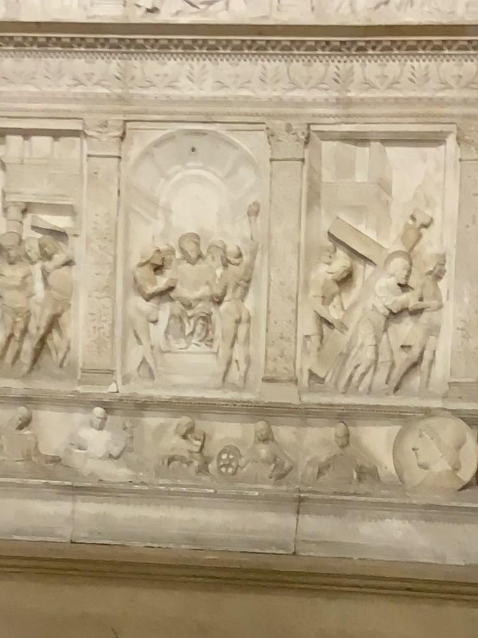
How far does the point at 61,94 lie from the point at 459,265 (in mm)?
1802

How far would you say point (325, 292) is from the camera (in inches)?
163

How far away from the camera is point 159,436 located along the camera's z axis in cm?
414

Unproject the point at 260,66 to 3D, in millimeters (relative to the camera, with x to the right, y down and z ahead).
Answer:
(87, -1030, 4149)

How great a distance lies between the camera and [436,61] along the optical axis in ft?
13.5

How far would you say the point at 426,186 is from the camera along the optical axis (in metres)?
4.15

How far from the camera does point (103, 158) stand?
421 cm

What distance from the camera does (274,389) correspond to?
163 inches

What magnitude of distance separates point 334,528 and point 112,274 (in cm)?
142

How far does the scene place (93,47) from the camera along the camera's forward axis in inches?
165

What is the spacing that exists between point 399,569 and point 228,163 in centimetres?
182

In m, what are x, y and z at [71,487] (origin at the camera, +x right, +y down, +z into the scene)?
(-0.71, 0.71, 4.12)

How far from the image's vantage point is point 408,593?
3.95 metres

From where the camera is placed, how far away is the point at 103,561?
400 centimetres

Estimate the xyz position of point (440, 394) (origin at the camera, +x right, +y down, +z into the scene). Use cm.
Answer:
(83, 31, 409)
